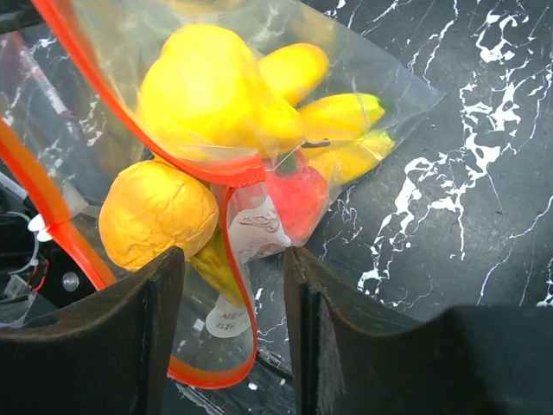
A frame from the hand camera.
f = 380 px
How much farther pixel column 473, row 271 is than pixel column 259, row 134 from the camera: 128 mm.
The straight-line distance between pixel column 473, row 271 and pixel column 495, row 105 is 137 mm.
The camera sees pixel column 495, row 105 at a depth of 316 mm.
The offset in depth of pixel column 412, row 265 relative to pixel column 320, row 367 is 240 mm.
From the camera's viewpoint, the farther of pixel column 21, row 346 and pixel column 530, row 233 is pixel column 530, row 233.
The direct distance between pixel column 259, row 134 and pixel column 530, row 233 works out to 248 mm.
